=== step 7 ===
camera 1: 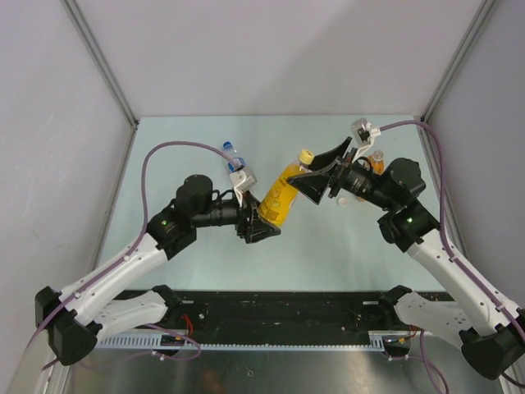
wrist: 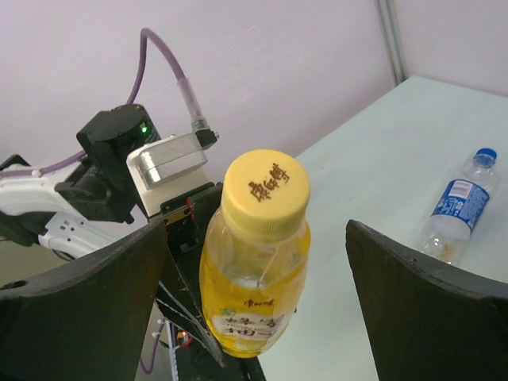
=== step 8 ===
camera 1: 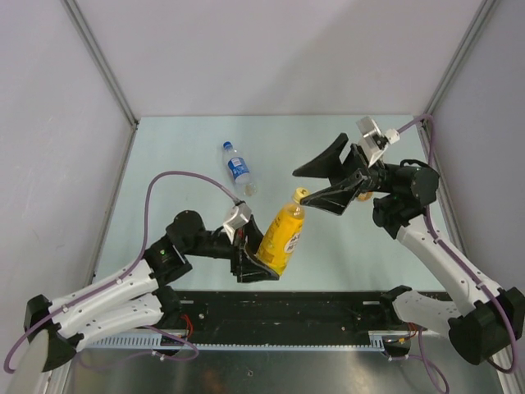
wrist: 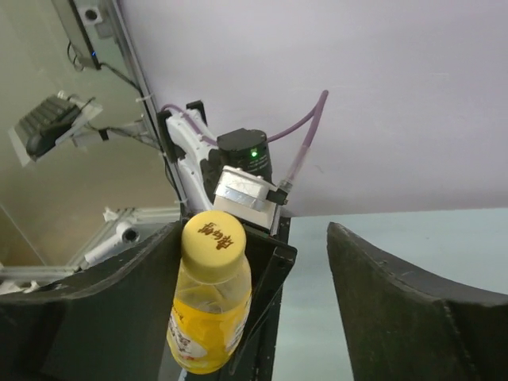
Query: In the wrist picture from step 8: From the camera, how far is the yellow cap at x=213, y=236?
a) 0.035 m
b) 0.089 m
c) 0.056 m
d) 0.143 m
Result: d)
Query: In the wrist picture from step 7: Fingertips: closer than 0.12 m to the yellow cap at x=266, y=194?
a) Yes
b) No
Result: a)
